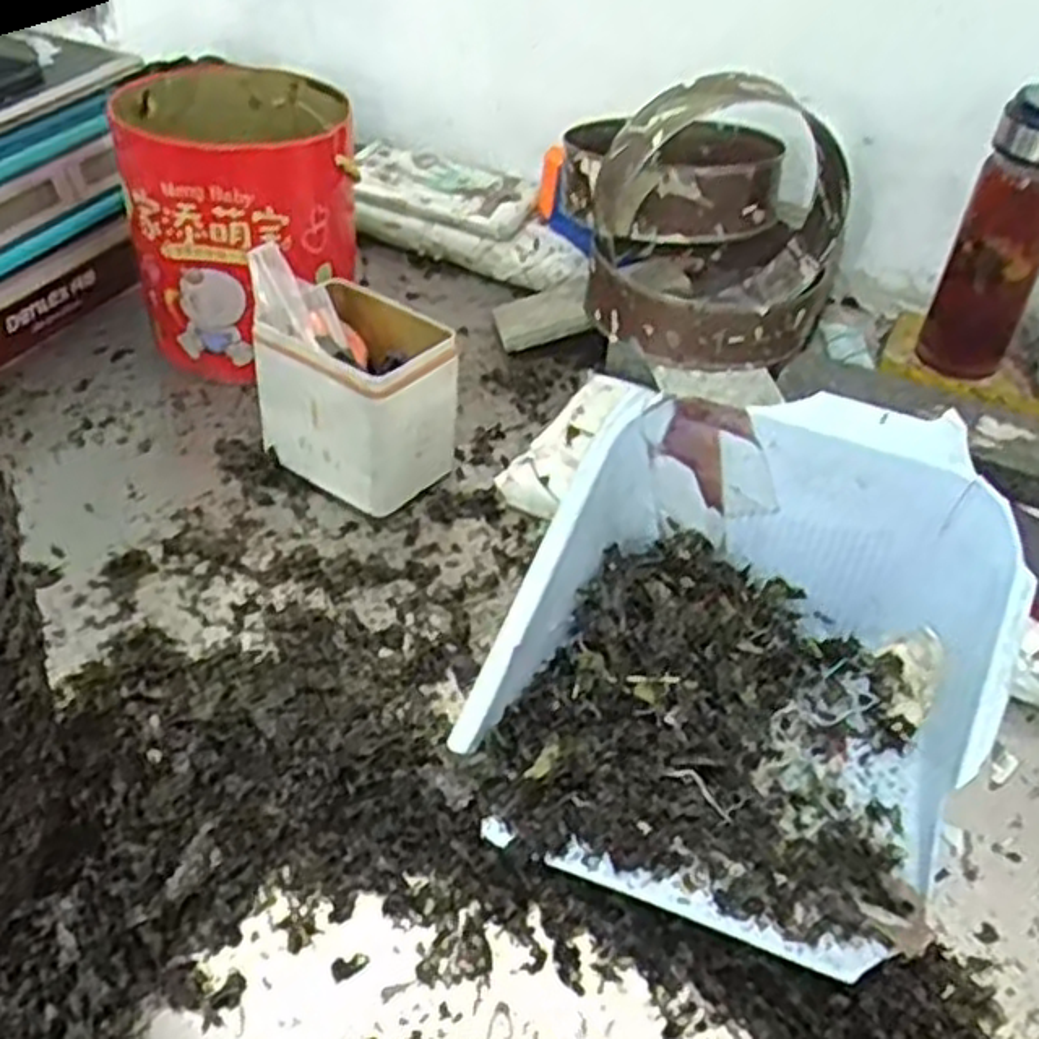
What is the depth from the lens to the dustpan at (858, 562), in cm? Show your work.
Opposite edges: (952, 411), (727, 936)
Physical size across the view ≈ 29.4 cm
Apparent size = √((952 − 727)² + (936 − 411)²) = 571 px
Focal length ≈ 1020 px
Distance from the camera = focal length × physical size / apparent size = 1020 × 29.4 / 571 = 52.5 cm
